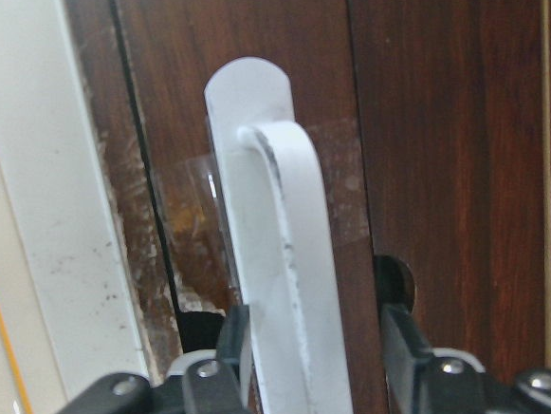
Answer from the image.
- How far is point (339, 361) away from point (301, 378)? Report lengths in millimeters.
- Looks like 29 mm.
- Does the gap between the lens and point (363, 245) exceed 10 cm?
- Yes.
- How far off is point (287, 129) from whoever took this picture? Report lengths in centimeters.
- It's 13.3 cm away.
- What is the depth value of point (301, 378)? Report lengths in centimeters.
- Its depth is about 16.4 cm.
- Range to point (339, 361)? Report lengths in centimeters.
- Estimated at 14.1 cm.
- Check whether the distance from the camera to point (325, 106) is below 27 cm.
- Yes.
